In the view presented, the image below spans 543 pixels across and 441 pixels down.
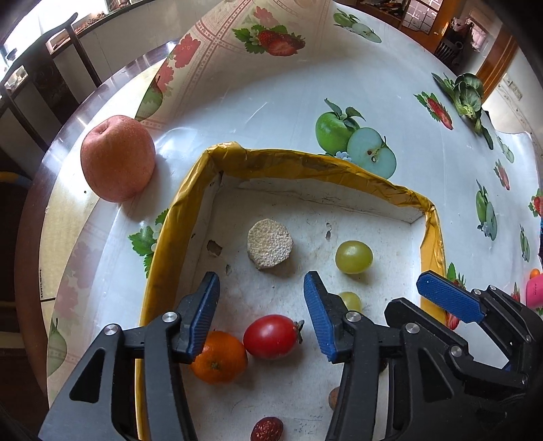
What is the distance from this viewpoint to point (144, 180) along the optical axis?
151mm

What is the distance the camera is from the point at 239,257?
0.470 feet

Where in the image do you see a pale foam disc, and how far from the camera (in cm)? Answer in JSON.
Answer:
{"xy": [270, 248], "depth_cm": 13.2}

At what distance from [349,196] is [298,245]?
55 millimetres

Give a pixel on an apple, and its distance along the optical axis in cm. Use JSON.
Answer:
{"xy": [117, 158], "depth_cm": 12.2}

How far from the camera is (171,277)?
0.346 ft

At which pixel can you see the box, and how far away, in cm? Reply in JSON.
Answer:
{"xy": [180, 217], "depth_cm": 10.7}

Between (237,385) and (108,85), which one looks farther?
(108,85)

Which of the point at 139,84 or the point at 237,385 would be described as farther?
the point at 139,84

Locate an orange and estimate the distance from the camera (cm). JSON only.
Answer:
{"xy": [221, 356], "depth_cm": 9.7}

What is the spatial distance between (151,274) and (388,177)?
0.21 meters

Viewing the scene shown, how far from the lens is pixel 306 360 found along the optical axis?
0.398ft

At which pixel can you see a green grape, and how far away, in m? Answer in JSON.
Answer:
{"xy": [354, 257], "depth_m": 0.131}

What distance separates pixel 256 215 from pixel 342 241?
0.226ft

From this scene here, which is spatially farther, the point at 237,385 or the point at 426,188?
the point at 426,188

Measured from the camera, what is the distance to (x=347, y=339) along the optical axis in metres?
0.07

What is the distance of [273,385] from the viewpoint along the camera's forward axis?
11.4cm

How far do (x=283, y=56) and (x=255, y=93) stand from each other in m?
0.07

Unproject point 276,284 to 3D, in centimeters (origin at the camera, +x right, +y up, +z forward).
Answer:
(1.0, -4.2, 14.0)

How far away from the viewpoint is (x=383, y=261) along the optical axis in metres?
0.15

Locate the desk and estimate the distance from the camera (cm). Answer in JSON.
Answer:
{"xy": [272, 102], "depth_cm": 18.6}

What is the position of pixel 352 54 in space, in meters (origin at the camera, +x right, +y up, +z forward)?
(0.125, 0.231, 0.196)

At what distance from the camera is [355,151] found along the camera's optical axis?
0.18 m
